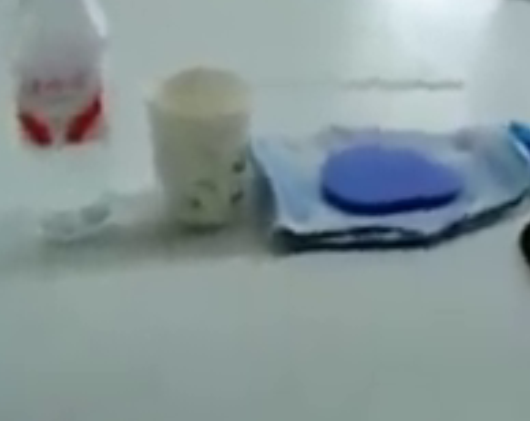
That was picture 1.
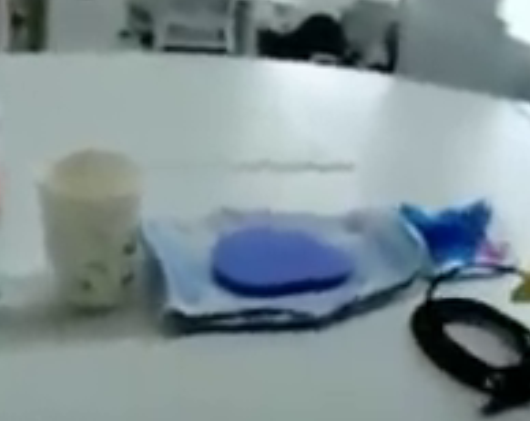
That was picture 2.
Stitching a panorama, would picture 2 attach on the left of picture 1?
no
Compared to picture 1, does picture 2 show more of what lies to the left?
no
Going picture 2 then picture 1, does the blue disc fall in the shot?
no
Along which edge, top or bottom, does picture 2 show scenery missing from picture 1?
top
